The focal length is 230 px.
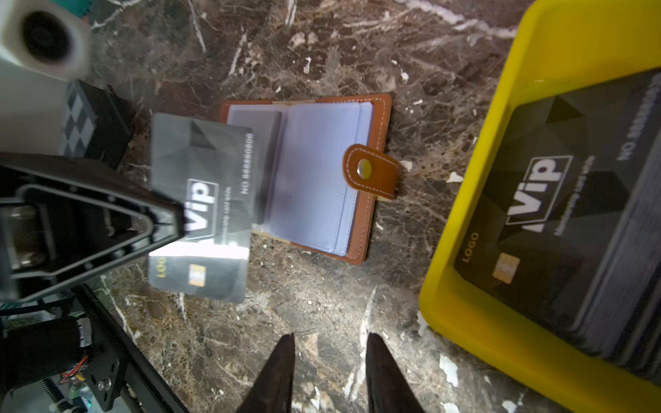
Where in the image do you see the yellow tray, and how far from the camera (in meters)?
(465, 286), 0.117 meters

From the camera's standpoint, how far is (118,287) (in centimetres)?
29.8

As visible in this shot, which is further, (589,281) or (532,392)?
(532,392)

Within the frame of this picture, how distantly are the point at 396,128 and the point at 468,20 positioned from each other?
0.224 feet

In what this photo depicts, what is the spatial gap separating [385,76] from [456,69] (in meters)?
0.042

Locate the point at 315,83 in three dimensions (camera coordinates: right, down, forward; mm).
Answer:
(-10, -96, 182)

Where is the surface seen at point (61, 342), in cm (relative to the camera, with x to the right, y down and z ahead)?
(-31.8, 14.2, 27.4)

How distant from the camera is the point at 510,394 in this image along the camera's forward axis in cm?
11.5

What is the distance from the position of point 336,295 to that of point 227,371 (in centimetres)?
12.8

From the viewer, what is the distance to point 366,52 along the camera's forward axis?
164 millimetres

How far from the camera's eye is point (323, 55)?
18.1 centimetres

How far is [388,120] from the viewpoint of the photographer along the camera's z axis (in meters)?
0.148

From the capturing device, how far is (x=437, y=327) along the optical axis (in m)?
0.095

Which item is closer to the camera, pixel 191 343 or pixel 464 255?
pixel 464 255

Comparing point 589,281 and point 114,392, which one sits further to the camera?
point 114,392

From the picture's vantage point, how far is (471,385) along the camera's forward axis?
4.84 inches

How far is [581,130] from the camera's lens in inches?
3.50

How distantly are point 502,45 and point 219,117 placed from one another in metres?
0.230

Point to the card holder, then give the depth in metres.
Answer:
(314, 171), 0.166 metres
